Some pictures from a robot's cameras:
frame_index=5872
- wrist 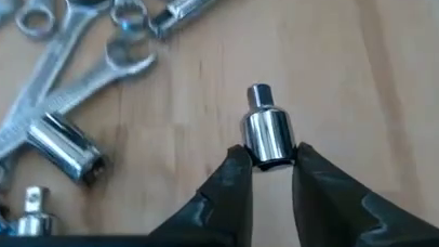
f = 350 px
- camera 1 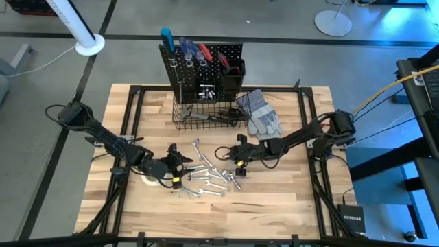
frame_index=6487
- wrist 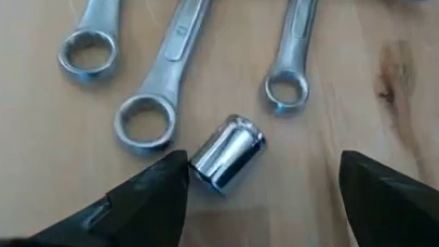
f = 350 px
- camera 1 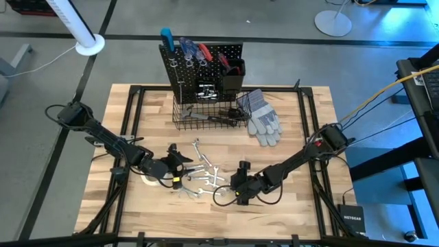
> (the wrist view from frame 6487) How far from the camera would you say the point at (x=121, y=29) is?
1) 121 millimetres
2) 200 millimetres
1
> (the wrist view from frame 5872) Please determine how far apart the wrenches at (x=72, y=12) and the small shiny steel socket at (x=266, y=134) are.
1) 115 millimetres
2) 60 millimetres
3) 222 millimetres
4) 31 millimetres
1
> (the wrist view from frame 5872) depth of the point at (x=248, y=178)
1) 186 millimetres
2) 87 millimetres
2
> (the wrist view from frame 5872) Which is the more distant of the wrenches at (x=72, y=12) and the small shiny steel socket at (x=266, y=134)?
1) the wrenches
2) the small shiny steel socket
1
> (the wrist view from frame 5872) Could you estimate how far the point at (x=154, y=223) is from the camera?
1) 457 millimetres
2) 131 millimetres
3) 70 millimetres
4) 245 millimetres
2
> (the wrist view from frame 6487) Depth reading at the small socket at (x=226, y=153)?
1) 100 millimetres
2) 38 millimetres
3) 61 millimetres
1
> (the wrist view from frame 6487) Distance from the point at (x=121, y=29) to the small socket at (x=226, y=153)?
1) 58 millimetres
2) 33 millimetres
1
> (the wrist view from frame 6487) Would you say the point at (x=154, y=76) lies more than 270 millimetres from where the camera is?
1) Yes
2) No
2
